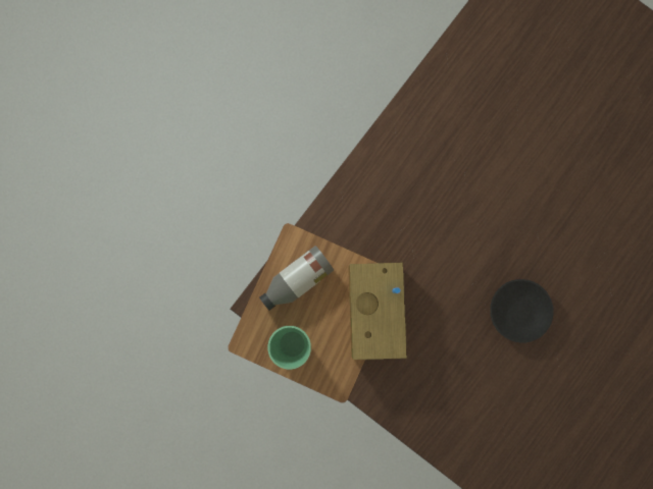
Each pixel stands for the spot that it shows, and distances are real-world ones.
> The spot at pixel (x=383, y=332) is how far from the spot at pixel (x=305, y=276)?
Approximately 0.16 metres
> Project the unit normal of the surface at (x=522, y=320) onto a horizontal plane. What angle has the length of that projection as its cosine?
Approximately 89°
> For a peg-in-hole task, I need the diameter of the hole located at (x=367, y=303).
Approximately 0.04 metres
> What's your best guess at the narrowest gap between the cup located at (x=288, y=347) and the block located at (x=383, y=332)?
Approximately 0.07 metres
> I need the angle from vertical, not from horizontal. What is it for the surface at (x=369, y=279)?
Approximately 90°
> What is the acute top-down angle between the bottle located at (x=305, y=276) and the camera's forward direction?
Approximately 54°
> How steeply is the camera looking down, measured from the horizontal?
Approximately 85°
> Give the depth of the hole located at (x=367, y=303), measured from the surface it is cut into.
Approximately 0.03 metres
